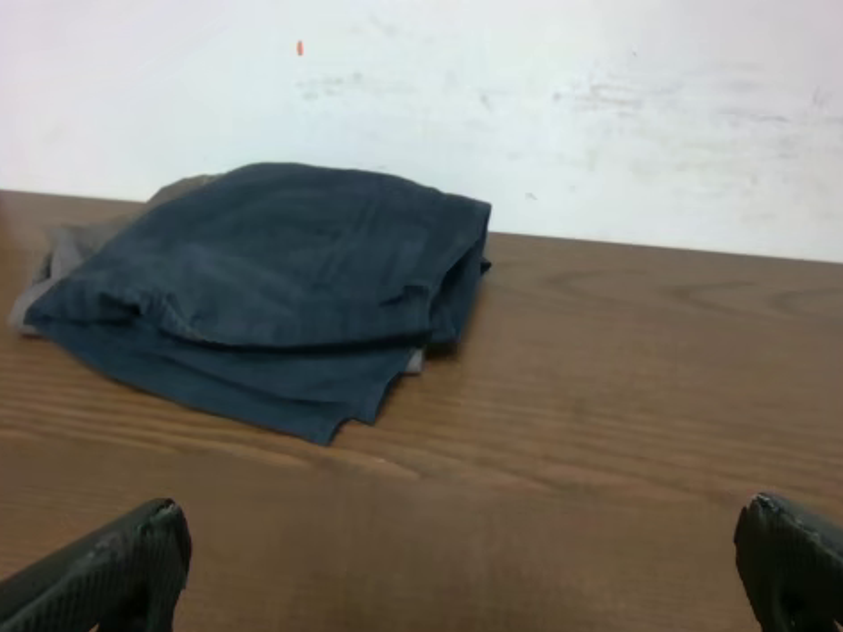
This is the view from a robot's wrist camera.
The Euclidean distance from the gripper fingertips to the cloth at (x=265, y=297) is 0.304 m.
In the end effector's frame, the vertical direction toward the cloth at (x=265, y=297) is down.
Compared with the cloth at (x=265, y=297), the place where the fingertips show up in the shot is lower.
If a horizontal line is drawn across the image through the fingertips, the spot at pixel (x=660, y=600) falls below it.
